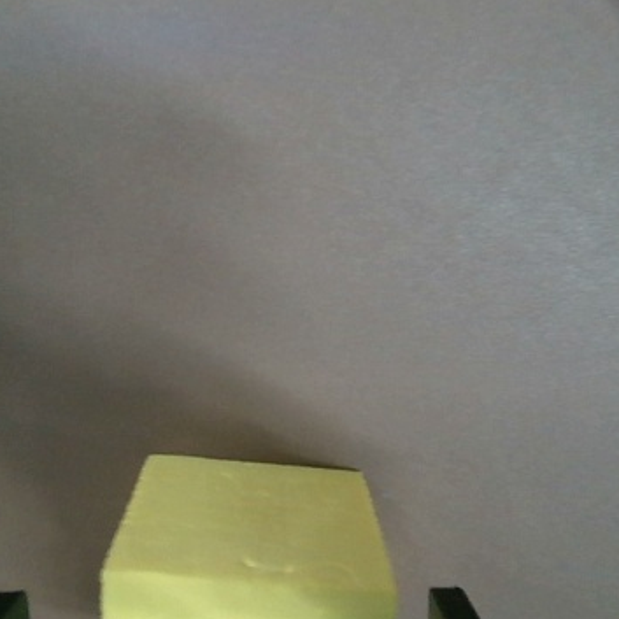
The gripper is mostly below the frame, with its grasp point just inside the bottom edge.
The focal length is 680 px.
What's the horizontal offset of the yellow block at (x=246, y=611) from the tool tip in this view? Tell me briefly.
Maybe 0.2 inches to the right.
